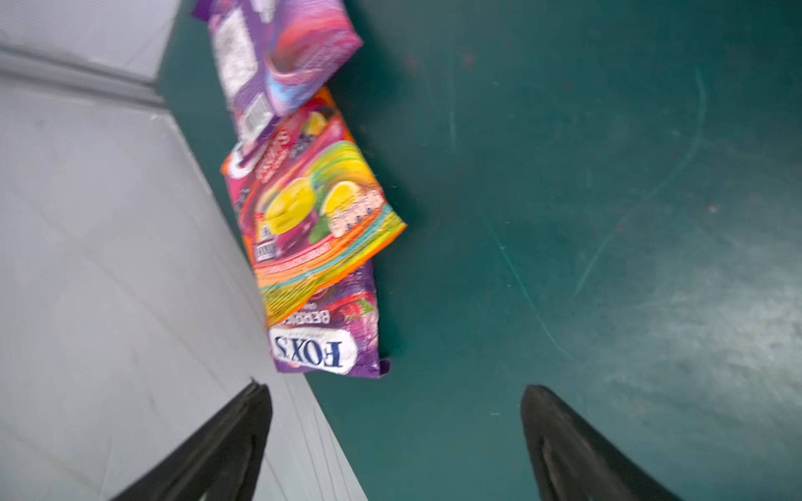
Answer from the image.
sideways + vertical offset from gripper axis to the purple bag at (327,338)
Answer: left 2.2 inches / down 3.0 inches
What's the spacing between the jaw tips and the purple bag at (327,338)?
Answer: 5.6 inches
